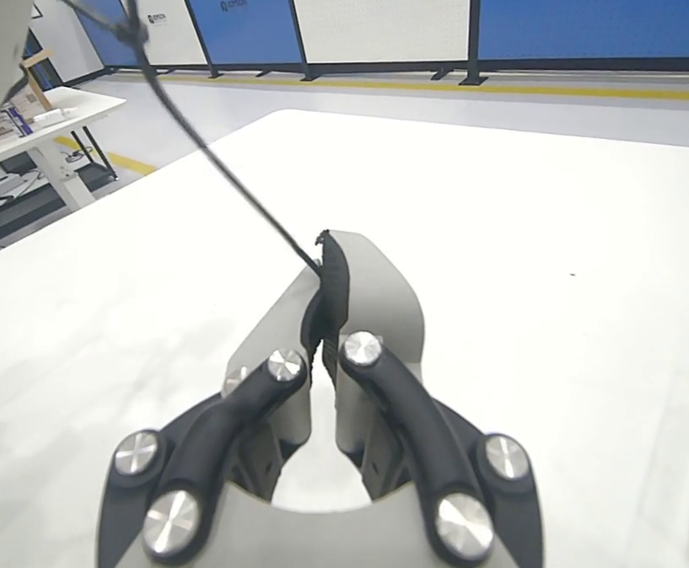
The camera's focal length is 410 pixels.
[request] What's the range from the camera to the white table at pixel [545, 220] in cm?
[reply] 32.3
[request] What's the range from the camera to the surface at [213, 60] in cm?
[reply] 349.1
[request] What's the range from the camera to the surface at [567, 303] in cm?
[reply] 26.0
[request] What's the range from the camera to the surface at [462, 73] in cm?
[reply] 238.1
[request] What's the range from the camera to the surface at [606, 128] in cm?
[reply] 160.9
